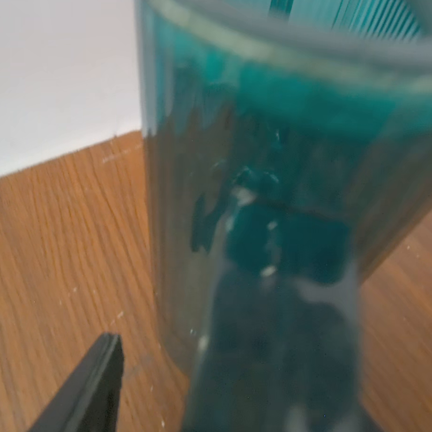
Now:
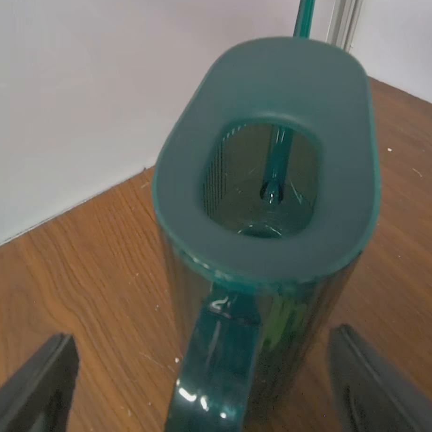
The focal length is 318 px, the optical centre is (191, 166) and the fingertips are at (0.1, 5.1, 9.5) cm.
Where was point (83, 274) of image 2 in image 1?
out of view
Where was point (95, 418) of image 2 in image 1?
out of view
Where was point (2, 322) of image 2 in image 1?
out of view
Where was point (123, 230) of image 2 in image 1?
[67, 219]
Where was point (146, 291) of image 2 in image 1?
[84, 319]
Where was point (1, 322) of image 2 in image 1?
out of view
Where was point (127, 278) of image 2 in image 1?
[59, 294]
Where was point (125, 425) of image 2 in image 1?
out of view
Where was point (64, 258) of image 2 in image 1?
out of view
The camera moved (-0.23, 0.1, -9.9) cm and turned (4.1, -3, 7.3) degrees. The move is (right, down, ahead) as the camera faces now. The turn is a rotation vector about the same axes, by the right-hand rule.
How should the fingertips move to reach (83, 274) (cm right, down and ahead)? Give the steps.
Same point in image 1: out of view, so can't triangulate
Depth by eye ≈ 30.1 cm
Right of the camera ≈ -10.3 cm
Down from the camera ≈ 9.6 cm
Offset = (right, down, depth) - fingertips = (-10.3, 9.6, 30.1) - (0.1, 5.1, 9.5) = (-10.4, 4.5, 20.6) cm
Is that point where the fingertips would close? no
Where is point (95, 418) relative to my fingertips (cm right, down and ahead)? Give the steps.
Same point in image 1: out of view, so can't triangulate
Depth by eye ≈ 21.8 cm
Right of the camera ≈ -6.7 cm
Down from the camera ≈ 16.1 cm
Offset = (right, down, depth) - fingertips = (-6.7, 16.1, 21.8) - (0.1, 5.1, 9.5) = (-6.8, 11.0, 12.3) cm
Is that point where the fingertips would close? no
